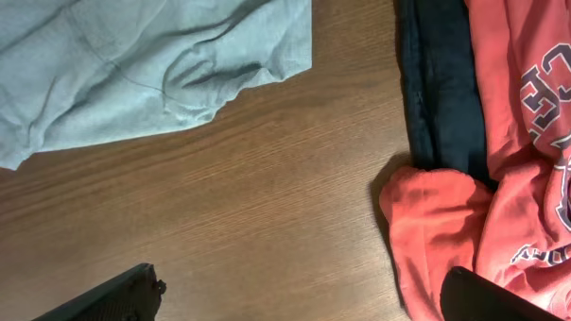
Which way and how far, horizontally and vertically, to line the fingers up with the cloth at pixel column 125, row 69 (centimeters)? Left by 16.4 cm and up by 3.8 cm.
how far forward along the gripper's axis is the cloth at pixel column 125, row 69 relative to the finger tips
In centimeters, please. 22.3 cm.
